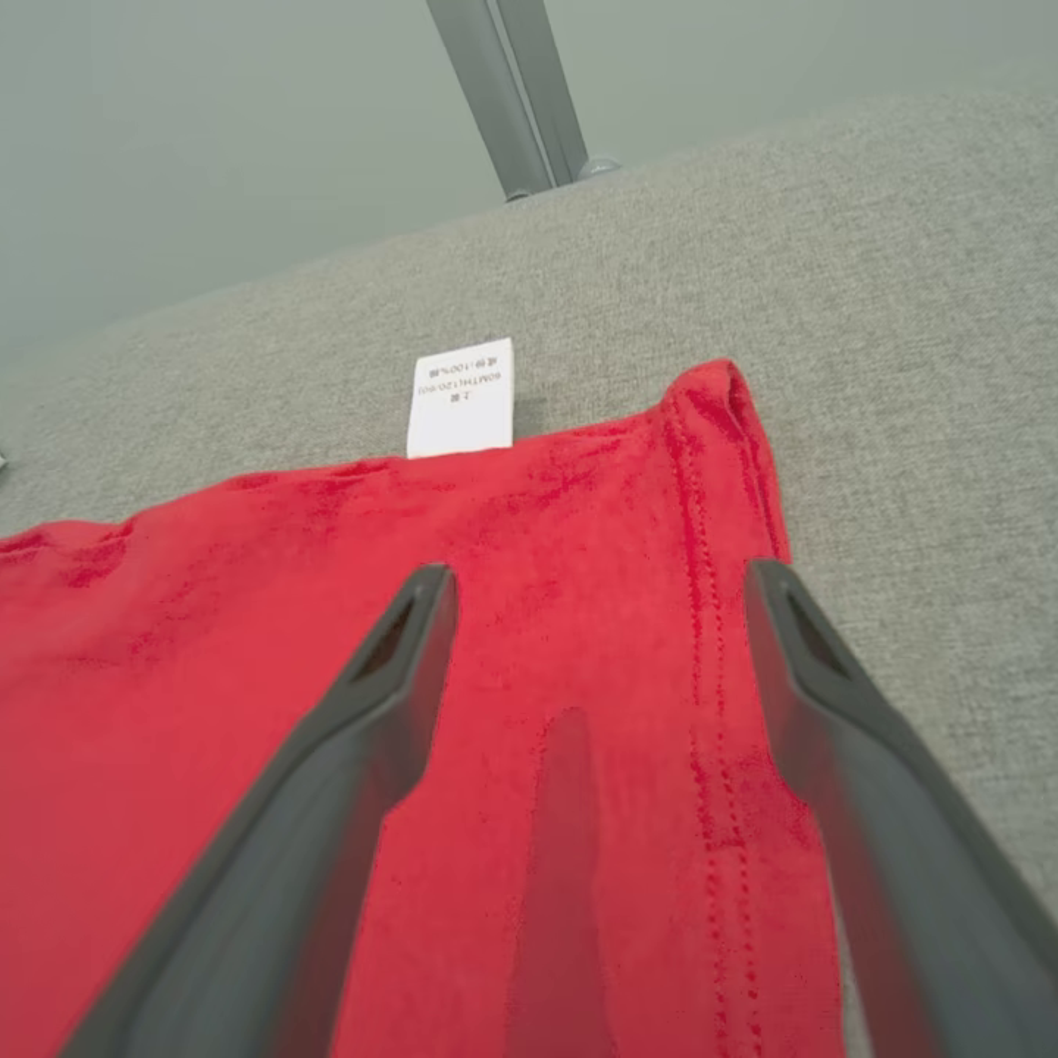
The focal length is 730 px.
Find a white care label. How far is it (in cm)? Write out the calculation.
Pixel: (465, 379)
Edges: (411, 404), (512, 391)
Size in the image = √((512 − 411)² + (404 − 391)²) = 102 px
Real size ≈ 2.7 cm
Distance from the camera = focal length × real size / size in the image = 730 × 2.7 / 102 = 19.3 cm
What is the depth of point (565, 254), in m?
0.249
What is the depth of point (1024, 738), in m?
0.115
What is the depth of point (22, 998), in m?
0.134
